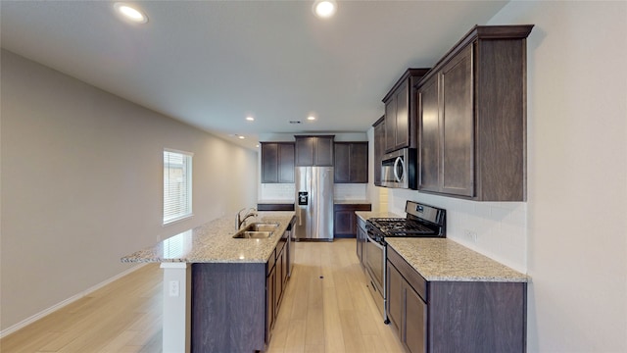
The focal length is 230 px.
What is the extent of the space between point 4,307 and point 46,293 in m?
0.33

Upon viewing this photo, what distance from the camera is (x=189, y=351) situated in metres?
1.86

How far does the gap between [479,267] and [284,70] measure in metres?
2.42

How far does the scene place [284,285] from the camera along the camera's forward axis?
2830 millimetres

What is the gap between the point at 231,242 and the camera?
85.3 inches

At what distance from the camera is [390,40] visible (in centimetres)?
193

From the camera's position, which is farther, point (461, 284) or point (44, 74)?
point (44, 74)

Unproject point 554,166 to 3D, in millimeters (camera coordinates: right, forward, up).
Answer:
(1325, 1267, 56)

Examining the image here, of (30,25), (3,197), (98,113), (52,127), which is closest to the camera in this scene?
(30,25)

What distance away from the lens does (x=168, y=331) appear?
1.80 meters

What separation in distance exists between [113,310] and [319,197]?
3.86 m

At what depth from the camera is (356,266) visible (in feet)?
12.8

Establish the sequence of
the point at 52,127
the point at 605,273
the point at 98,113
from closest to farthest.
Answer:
the point at 605,273 → the point at 52,127 → the point at 98,113

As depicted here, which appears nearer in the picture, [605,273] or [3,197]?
[605,273]

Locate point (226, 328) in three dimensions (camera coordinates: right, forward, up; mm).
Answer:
(-703, 1871, -1235)

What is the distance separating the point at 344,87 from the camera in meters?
2.91

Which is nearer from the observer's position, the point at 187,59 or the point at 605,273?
the point at 605,273

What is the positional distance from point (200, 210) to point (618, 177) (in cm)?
641

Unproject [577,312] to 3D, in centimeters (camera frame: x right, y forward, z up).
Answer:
(132, 116, -68)

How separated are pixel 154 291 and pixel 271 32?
3.37 meters

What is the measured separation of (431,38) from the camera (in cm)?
192

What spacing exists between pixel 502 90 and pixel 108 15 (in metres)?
2.70

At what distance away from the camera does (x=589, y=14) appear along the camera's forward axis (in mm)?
1102
